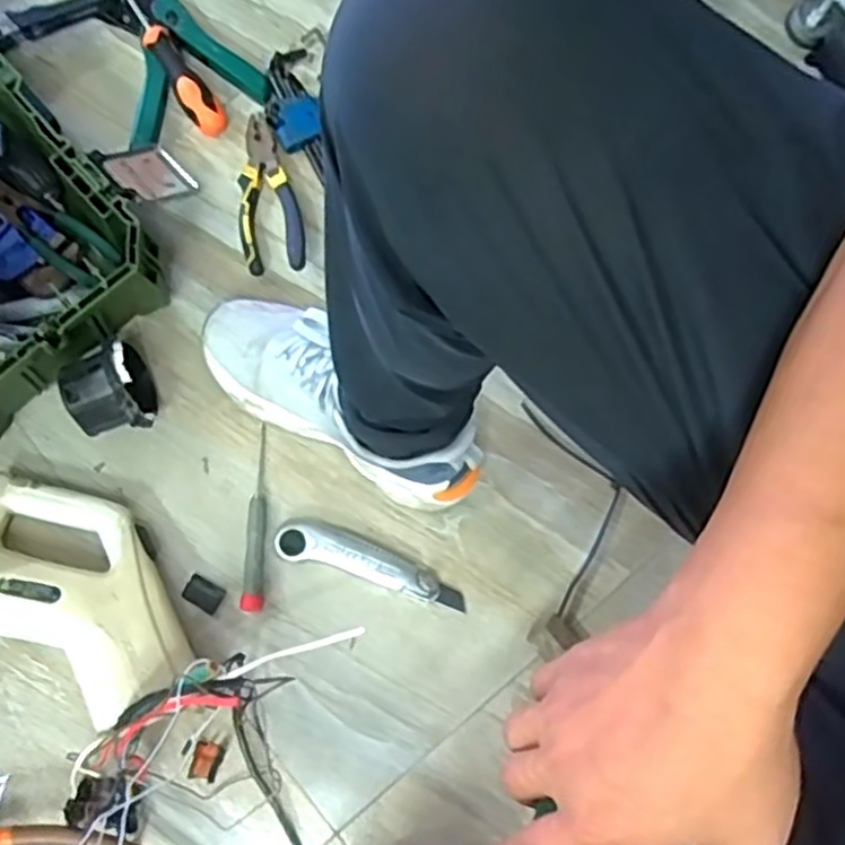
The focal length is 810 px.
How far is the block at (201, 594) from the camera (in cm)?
71.5
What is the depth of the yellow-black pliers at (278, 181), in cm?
76.6
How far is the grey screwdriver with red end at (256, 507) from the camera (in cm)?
71.7
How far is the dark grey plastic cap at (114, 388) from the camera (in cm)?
70.7
